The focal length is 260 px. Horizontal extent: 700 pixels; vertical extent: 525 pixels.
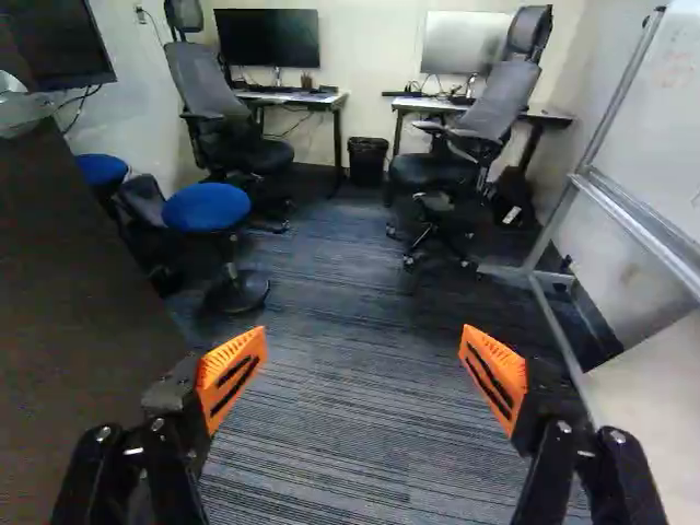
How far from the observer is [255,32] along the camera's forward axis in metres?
1.990

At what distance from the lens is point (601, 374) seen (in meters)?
0.992

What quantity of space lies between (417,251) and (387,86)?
1.526m

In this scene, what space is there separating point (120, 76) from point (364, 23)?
1740 mm

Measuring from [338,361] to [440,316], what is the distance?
575mm

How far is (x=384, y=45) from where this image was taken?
2050 mm

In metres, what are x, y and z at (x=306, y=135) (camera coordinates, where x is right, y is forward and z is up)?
(-0.541, 2.661, 1.420)

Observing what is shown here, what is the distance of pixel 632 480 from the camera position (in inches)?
3.24

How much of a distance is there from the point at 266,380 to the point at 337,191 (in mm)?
1853

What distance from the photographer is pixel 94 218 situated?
456 millimetres

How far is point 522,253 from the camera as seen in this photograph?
1817mm

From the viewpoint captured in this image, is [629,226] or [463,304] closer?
[629,226]

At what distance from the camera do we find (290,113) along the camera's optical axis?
2552 mm

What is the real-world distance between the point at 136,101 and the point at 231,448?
7.258 feet

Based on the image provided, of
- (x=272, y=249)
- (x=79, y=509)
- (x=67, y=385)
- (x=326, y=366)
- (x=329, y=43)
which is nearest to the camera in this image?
(x=79, y=509)

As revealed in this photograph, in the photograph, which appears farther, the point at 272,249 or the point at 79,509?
the point at 272,249

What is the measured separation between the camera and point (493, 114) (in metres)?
1.296

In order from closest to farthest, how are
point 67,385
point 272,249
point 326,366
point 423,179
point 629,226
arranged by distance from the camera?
point 67,385 < point 629,226 < point 326,366 < point 423,179 < point 272,249

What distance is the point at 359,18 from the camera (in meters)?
1.976

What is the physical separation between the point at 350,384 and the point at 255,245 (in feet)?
3.829

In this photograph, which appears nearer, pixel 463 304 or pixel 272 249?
pixel 463 304

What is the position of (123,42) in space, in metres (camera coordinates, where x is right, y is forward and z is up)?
(-1.472, 1.548, 1.444)

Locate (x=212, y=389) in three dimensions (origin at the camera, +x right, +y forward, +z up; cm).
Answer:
(-7.2, 12.8, -5.7)
